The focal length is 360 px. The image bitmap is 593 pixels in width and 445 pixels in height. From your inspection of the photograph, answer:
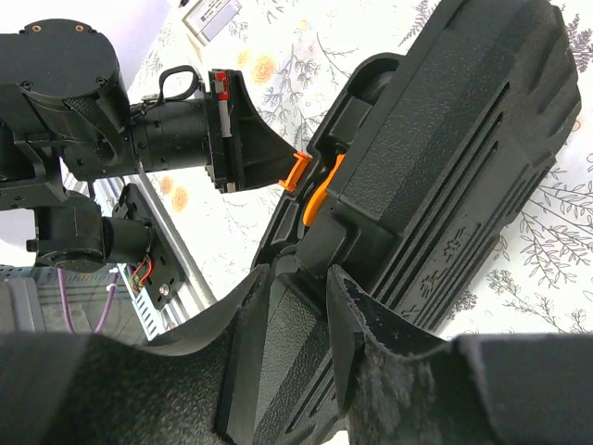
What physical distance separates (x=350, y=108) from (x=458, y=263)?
0.180 m

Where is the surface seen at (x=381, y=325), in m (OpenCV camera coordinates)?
(0.019, 0.023, 0.083)

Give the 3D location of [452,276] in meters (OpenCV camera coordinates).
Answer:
(0.086, 0.028, 0.204)

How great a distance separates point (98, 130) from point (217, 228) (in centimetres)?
22.4

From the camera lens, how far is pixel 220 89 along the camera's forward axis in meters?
0.273

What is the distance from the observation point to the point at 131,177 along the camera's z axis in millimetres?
568

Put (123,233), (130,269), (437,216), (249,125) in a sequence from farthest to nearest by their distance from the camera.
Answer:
(130,269) → (123,233) → (249,125) → (437,216)

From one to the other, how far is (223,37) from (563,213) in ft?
1.420

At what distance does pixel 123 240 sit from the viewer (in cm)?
46.8

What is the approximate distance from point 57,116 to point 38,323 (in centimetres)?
65.5

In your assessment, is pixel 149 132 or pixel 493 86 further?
pixel 149 132

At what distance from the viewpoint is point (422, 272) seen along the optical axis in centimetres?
17.0

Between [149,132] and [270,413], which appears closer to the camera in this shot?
[270,413]

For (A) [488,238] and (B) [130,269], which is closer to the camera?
(A) [488,238]

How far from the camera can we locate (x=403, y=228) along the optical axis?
0.137 m

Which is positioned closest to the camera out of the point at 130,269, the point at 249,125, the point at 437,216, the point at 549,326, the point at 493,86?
the point at 493,86

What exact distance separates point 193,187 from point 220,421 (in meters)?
0.439

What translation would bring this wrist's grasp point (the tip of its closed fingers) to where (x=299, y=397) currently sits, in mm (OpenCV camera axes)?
(1, 54, 5)

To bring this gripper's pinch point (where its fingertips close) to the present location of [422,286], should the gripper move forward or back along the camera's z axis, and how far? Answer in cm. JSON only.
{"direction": "forward", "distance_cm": 3.0}

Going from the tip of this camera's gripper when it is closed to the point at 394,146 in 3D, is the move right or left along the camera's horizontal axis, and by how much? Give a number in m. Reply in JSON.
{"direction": "right", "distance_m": 0.037}

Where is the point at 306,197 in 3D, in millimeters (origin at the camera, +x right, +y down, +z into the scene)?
(6, -28, 345)

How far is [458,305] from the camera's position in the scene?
0.923 feet

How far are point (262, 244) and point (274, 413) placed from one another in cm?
21.7

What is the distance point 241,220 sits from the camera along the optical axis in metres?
0.423

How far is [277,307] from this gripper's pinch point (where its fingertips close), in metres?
0.018

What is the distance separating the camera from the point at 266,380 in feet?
0.515

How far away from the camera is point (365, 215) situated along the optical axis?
0.465 feet
